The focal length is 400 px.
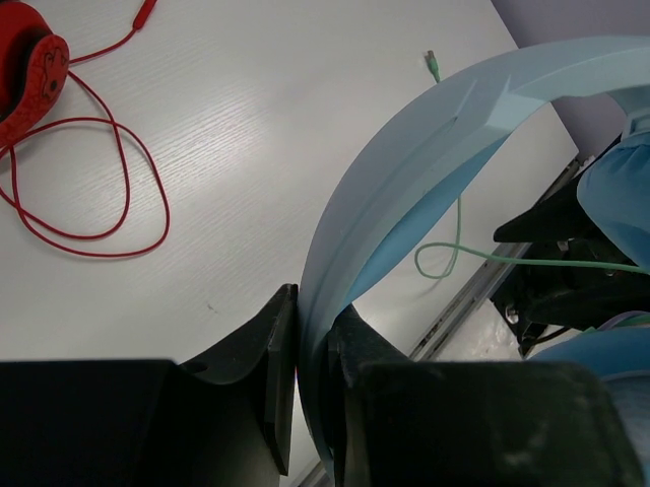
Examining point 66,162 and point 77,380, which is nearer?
point 77,380

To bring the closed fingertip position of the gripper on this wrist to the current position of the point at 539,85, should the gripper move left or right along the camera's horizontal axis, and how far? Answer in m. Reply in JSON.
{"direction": "right", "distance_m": 0.052}

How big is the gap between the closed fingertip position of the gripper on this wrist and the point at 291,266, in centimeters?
28.2

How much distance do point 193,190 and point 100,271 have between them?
114 mm

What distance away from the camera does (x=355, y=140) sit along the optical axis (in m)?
0.493

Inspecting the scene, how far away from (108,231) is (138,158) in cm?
7.7

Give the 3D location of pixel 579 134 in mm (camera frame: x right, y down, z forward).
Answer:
(450, -206, 704)

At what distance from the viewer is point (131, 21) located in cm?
39.5

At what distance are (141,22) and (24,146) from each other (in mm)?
168

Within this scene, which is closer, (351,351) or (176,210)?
(351,351)

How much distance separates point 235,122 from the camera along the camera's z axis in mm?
427

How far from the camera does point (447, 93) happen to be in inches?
3.74

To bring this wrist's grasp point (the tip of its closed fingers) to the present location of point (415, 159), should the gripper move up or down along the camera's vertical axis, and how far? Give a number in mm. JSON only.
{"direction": "up", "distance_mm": 36}

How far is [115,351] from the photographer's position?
0.343m

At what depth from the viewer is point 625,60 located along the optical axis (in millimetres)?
86

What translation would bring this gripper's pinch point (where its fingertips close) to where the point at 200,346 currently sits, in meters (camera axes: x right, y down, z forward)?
(-0.115, 0.076, 0.226)

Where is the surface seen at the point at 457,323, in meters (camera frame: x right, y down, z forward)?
(0.170, 0.097, 0.519)

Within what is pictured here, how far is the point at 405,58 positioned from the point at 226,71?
0.858 ft

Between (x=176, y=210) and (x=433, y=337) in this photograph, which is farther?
(x=433, y=337)

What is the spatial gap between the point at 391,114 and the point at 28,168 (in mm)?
405

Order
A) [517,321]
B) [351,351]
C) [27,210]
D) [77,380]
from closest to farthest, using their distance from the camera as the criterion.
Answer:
[77,380] < [351,351] < [27,210] < [517,321]

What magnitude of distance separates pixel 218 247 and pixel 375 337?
32.8 cm

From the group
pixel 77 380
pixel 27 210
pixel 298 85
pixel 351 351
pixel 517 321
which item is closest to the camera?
pixel 77 380

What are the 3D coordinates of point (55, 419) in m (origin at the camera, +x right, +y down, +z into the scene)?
(-0.022, 0.013, 0.031)

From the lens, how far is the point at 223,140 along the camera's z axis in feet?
1.372

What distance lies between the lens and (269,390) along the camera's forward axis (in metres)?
0.077

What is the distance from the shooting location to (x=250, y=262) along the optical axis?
410 mm
